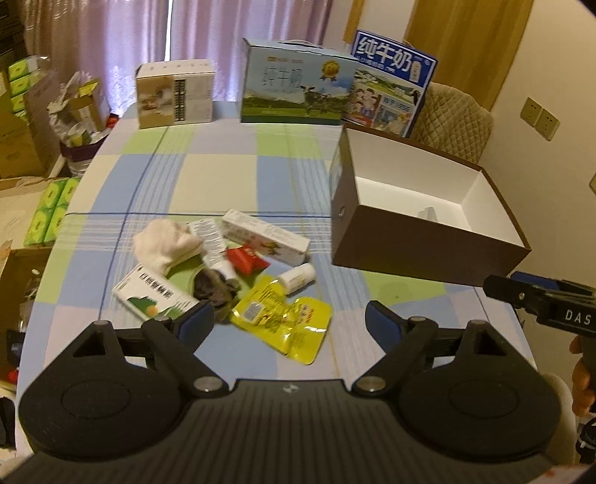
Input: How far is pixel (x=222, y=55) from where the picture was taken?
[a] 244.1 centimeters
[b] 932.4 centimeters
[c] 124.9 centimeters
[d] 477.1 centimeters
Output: [c]
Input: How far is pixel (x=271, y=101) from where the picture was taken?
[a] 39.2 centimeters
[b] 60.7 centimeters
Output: [b]
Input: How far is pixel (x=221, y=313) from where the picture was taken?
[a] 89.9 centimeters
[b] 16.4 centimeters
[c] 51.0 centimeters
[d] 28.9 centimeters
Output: [d]
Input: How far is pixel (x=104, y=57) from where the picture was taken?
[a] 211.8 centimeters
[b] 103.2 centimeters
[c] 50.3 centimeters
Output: [b]
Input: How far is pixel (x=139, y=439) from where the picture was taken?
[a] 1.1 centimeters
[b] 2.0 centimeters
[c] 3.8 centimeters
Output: [c]
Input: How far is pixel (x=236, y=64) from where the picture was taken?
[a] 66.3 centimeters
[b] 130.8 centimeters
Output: [b]
